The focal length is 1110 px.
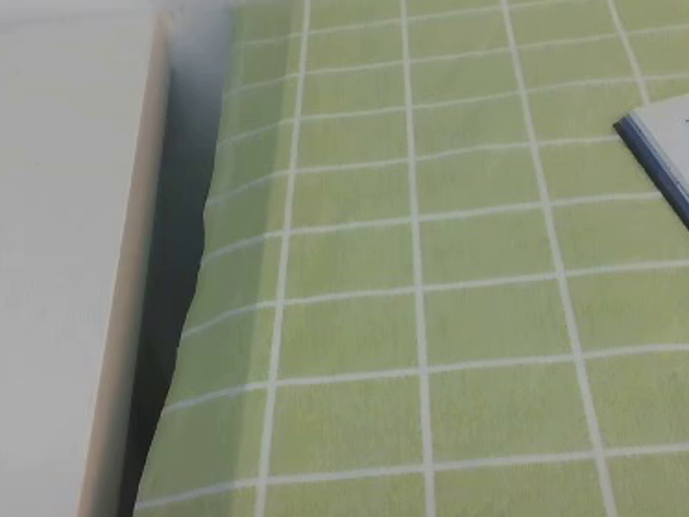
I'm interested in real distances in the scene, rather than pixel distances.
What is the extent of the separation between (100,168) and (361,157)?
116mm

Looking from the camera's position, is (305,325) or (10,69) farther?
(10,69)

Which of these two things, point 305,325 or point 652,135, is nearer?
point 305,325

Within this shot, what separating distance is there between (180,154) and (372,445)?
0.355 meters

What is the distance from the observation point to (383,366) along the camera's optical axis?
1.219 feet

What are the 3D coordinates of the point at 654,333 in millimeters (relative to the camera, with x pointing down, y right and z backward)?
(25, 102, -366)

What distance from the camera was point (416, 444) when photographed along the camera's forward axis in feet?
1.125

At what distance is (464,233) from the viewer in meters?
0.424

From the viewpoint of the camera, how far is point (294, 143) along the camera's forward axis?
491mm

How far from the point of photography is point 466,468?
1.090 ft

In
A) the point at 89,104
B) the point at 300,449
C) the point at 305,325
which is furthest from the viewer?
the point at 89,104

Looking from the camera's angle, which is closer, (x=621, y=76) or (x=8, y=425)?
(x=8, y=425)

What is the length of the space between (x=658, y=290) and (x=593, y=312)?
0.080ft

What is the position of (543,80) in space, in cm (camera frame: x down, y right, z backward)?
(-8.1, 9.0, -50.5)

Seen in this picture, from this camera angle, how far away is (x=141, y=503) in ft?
1.121

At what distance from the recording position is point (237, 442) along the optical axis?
0.354 meters

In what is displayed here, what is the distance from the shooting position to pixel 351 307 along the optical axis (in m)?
0.398

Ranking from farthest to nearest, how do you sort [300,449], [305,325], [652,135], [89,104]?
1. [89,104]
2. [652,135]
3. [305,325]
4. [300,449]

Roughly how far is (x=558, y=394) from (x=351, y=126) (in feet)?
0.619

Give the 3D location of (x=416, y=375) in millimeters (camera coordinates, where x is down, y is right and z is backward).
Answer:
(39, 24, -366)

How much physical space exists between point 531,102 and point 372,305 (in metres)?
0.147

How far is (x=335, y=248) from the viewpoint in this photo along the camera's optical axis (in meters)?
0.428

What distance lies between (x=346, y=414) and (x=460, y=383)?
0.127 ft
